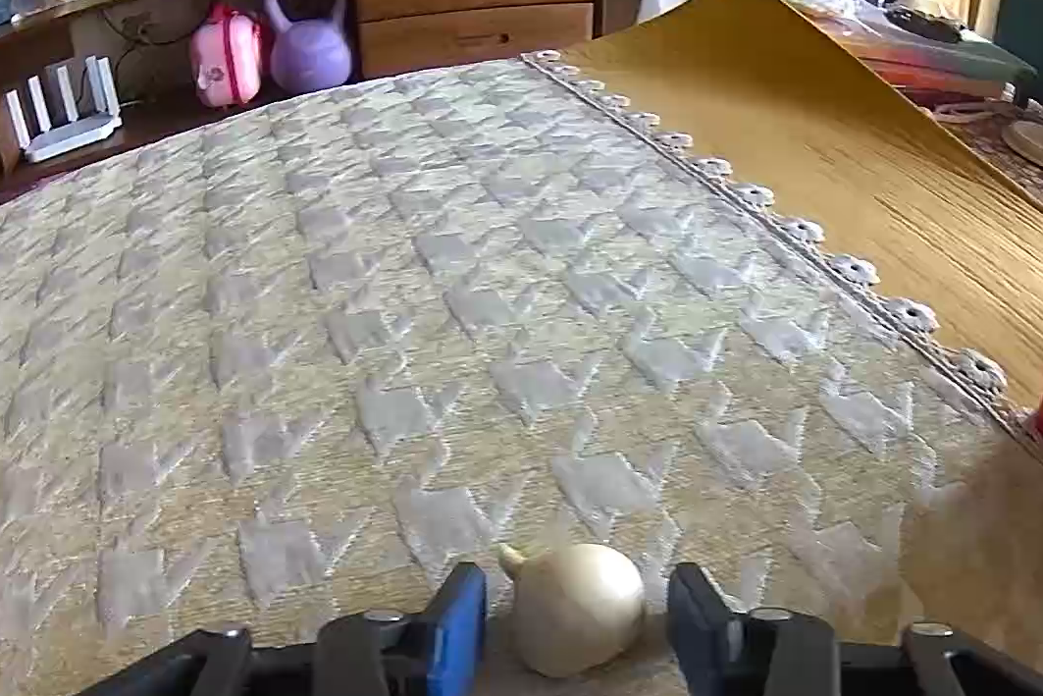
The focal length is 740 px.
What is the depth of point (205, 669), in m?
0.081
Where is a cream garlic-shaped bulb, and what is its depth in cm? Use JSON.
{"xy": [577, 610], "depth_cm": 14.7}
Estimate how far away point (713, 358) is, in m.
0.238
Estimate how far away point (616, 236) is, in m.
0.296
